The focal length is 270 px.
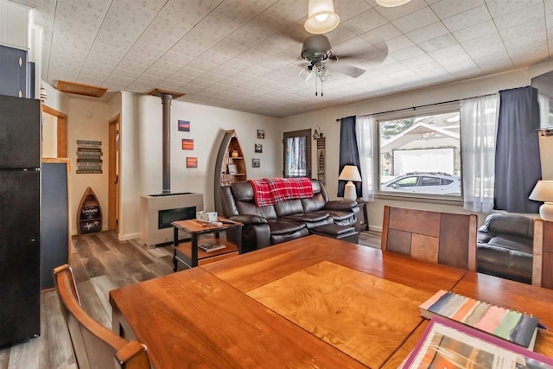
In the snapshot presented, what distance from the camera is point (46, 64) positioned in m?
3.29

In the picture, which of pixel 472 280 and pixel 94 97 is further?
pixel 94 97

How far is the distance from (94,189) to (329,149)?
4761 mm

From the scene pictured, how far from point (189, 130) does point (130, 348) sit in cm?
534

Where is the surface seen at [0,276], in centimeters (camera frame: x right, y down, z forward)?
(-177, 59, 173)

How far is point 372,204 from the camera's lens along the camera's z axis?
5250 mm

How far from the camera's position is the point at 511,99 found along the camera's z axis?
3535 millimetres

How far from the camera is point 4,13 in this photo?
209cm

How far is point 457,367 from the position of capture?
0.56 m

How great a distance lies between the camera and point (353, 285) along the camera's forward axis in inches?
39.3

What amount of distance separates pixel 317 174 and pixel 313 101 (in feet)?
5.41

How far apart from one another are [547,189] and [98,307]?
4.64m

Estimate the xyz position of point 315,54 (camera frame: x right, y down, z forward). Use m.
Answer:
(0.39, -1.31, 2.71)

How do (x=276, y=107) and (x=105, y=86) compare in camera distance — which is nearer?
(x=105, y=86)

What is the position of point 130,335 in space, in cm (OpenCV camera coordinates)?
(-40, 42, 74)

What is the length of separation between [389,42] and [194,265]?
3.06 meters

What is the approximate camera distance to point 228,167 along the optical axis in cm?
578

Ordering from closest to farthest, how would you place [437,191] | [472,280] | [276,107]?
1. [472,280]
2. [437,191]
3. [276,107]

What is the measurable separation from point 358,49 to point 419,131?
7.95 ft

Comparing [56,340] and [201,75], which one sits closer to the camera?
[56,340]

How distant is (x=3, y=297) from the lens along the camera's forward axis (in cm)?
174

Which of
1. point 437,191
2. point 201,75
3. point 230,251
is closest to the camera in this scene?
point 230,251

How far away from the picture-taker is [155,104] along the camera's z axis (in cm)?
481
